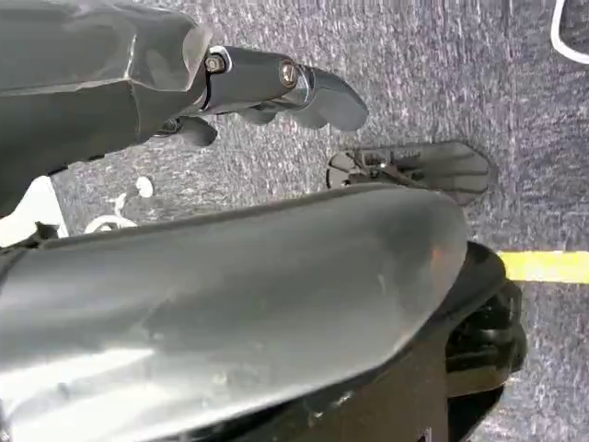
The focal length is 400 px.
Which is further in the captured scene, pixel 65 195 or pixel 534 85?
pixel 65 195

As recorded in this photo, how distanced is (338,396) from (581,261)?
0.526m

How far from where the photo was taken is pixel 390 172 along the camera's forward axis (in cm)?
53.5

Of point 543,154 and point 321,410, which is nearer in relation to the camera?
point 321,410

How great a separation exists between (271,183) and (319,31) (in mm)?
255

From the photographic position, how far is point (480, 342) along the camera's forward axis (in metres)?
0.210

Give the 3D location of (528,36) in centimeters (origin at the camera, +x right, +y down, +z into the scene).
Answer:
(27.5, -21.7, 48.1)

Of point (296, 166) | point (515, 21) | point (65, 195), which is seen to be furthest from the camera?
point (65, 195)

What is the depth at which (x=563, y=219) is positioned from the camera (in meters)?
0.525

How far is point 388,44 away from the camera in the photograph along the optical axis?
54.9 cm

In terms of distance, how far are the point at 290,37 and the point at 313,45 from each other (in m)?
0.040

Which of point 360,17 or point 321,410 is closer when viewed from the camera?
point 321,410

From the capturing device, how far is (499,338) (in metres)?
0.211

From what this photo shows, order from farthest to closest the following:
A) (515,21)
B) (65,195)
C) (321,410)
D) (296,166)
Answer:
1. (65,195)
2. (296,166)
3. (515,21)
4. (321,410)

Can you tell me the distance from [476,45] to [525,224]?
241 millimetres

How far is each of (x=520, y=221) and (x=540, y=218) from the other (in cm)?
2.3

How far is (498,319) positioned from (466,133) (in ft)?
1.280

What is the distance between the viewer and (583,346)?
562 mm

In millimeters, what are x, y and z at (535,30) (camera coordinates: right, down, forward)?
(279, -222, 477)

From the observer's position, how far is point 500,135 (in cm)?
52.7

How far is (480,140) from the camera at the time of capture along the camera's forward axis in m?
0.538

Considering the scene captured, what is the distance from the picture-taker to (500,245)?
1.869 ft

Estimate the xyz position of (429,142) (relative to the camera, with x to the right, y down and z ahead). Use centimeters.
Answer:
(18.7, -11.0, 56.6)
